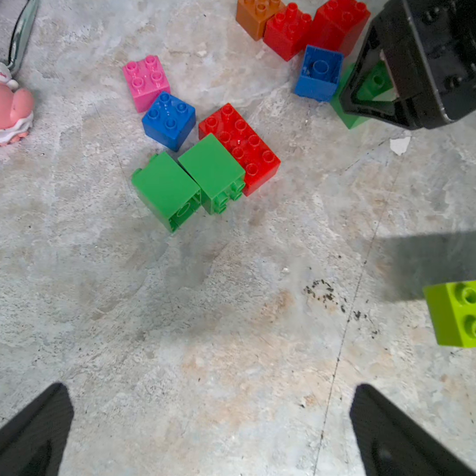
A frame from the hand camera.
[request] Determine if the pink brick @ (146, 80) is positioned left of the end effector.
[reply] yes
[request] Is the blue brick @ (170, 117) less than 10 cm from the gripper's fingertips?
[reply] no
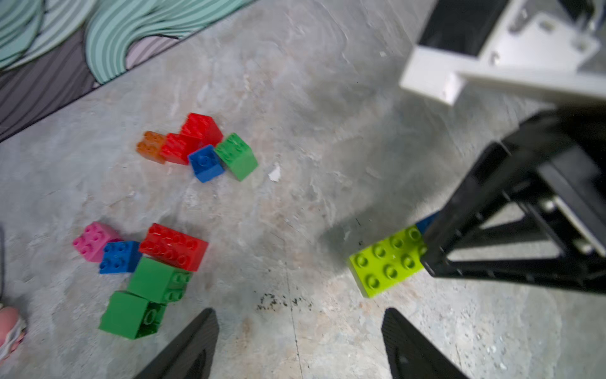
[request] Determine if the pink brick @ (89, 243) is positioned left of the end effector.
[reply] yes
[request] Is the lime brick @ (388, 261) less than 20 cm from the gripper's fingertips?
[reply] yes
